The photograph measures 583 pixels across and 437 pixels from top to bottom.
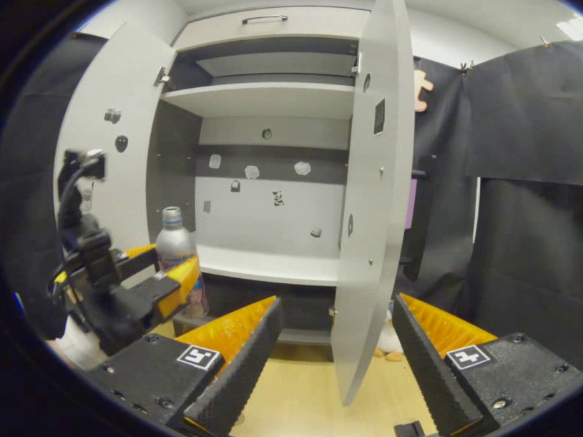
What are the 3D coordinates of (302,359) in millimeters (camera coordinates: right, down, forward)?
(9, 487, 578)

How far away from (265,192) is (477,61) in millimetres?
1363

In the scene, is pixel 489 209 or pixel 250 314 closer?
pixel 250 314

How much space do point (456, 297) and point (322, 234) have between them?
35.89 inches

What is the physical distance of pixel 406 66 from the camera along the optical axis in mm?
140

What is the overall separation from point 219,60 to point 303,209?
1.905 feet

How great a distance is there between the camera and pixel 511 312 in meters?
0.527

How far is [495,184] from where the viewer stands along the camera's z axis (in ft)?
2.090

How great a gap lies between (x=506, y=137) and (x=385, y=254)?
2.985 feet

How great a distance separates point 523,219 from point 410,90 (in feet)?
2.725

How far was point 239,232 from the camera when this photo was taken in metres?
0.721

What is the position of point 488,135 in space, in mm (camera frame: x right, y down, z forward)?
(808, -402, 638)

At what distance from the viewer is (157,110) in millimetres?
429

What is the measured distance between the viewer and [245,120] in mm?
646

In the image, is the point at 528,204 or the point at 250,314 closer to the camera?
the point at 250,314

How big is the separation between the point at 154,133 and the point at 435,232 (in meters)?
1.137

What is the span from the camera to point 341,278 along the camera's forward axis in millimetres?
416

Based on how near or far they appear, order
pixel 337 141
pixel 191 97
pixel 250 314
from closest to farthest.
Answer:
pixel 250 314 → pixel 191 97 → pixel 337 141

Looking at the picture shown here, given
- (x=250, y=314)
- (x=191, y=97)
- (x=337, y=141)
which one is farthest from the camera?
(x=337, y=141)

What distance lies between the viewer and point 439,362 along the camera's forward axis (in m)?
0.059

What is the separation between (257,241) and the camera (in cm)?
71.8

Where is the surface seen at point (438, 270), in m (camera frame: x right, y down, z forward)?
(0.709, 0.304, 0.932)

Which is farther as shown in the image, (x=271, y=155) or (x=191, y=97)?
(x=271, y=155)
